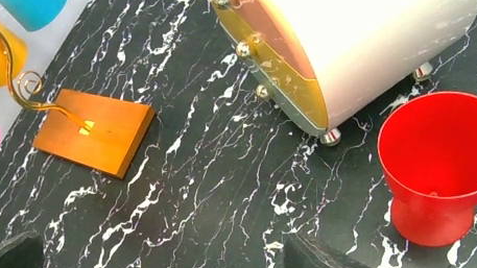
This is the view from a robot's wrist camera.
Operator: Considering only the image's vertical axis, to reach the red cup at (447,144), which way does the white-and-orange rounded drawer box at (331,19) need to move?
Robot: Down
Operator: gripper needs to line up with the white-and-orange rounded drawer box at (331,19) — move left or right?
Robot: Right
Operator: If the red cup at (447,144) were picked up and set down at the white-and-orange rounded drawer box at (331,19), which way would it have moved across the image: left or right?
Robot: Left
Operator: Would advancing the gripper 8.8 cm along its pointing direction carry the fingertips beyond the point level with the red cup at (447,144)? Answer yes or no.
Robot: No
